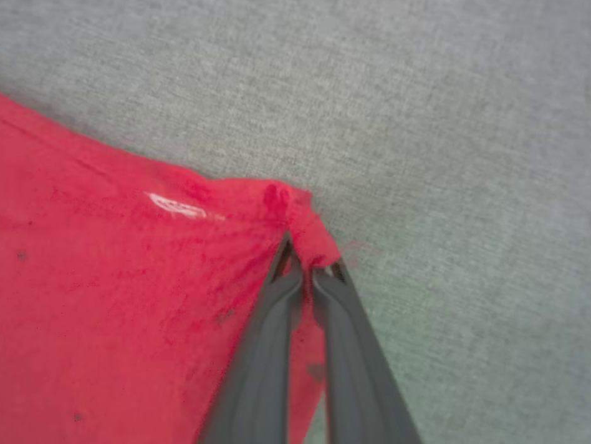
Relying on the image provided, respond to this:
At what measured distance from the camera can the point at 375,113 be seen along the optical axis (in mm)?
108

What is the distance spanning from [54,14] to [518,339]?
0.210m

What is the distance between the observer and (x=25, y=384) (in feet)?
0.344

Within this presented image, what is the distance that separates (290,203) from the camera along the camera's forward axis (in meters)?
0.103

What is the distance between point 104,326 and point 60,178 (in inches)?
2.09

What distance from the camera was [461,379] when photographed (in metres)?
0.107

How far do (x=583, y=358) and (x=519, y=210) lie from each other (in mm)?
61

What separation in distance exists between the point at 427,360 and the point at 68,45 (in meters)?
0.174

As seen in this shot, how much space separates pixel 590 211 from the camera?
108 millimetres

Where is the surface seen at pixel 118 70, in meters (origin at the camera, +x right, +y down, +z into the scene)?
(-0.064, -0.055, 0.109)

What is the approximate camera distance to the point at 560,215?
10.8 cm

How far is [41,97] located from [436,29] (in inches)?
5.84

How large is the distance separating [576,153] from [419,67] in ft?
0.223

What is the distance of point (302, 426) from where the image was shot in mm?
103

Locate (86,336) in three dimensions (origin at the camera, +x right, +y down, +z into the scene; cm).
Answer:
(-7.2, 3.9, 10.5)

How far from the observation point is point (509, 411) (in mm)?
107

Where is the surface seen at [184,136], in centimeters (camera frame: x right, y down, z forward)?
(-3.9, -3.0, 10.8)

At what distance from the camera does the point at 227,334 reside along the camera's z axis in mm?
105
